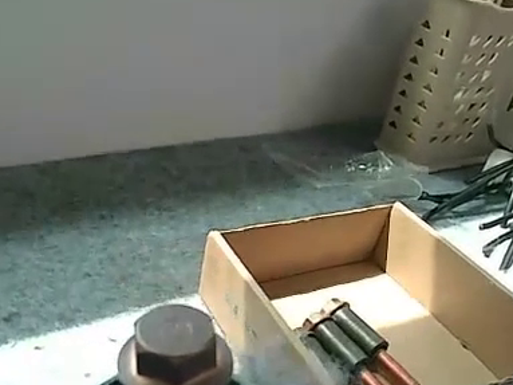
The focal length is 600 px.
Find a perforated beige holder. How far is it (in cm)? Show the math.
Position in the image: (480, 57)
Endpoints: (441, 168), (501, 8)
Size in pixels = sqrt((501 - 441)^2 + (168 - 8)^2) = 171 px
Real size: about 14.2 cm
Distance = focal length * real size / size in pixels = 600 * 14.2 / 171 = 49.8 cm
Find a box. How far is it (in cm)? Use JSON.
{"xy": [462, 334], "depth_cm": 38.7}
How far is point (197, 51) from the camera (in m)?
0.508
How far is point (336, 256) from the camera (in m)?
0.430
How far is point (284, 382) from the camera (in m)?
0.310
